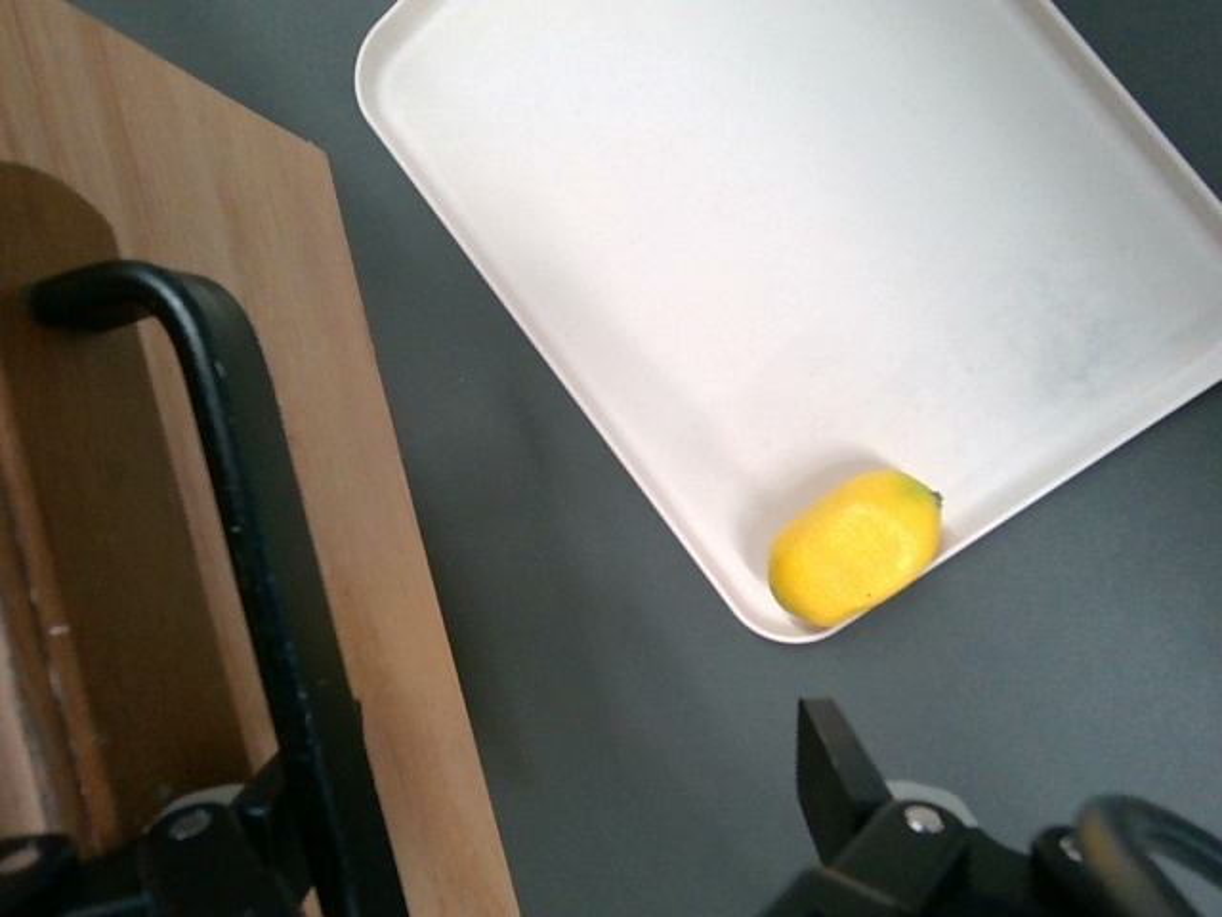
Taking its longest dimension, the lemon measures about 8.4 cm.
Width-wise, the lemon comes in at 5.0 cm.
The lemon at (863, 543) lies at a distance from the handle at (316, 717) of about 25.6 cm.
